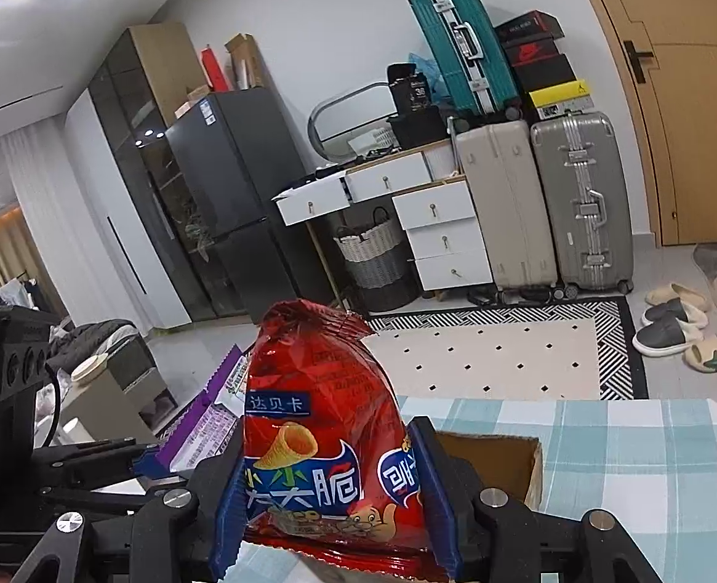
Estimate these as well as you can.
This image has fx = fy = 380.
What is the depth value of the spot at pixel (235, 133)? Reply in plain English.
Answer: The distance between the lens and the spot at pixel (235, 133) is 191.6 cm.
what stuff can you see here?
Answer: there's a red snack bag in a gripper, a checkered tablecloth, suitcases, a dark fridge, a white desk with drawers, a woven basket, a rug and some shoes.
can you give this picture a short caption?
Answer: robot gripper holding a snack bag at home
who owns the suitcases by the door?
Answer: the photo doesn't show who they belong to, so i can't tell.
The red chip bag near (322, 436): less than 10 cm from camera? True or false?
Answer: True.
